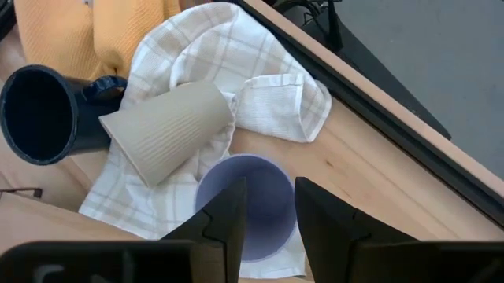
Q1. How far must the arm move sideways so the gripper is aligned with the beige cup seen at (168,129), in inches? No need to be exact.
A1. left: 3

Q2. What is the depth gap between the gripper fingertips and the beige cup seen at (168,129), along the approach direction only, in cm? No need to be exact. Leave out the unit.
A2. 12

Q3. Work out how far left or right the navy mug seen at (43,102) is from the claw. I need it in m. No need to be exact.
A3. left: 0.25

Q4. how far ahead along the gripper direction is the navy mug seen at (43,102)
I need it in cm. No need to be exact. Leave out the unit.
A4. 19

